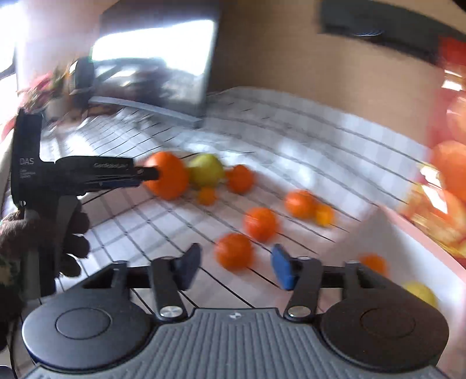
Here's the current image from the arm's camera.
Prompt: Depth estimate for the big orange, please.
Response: Depth: 31.5 cm.

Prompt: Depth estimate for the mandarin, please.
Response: Depth: 22.2 cm.

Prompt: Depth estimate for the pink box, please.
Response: Depth: 22.9 cm.

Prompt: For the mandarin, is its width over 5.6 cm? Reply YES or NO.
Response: NO

